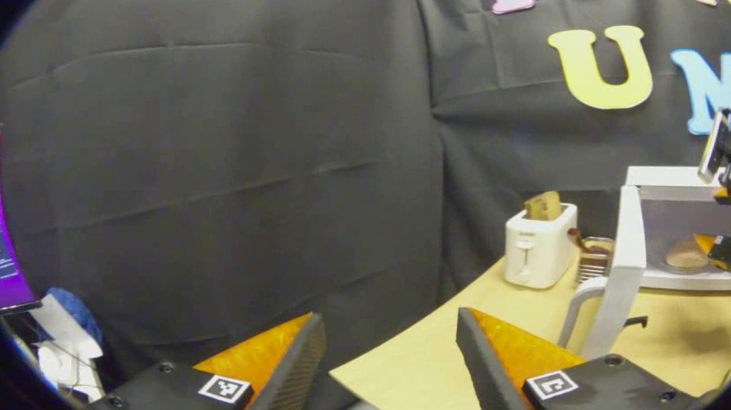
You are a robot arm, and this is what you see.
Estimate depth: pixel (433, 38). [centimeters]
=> 96.6
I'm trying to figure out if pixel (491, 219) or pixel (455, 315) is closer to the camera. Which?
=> pixel (455, 315)
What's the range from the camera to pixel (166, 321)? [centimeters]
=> 49.2
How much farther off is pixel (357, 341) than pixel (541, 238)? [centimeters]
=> 32.1
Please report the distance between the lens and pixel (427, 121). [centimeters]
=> 99.4
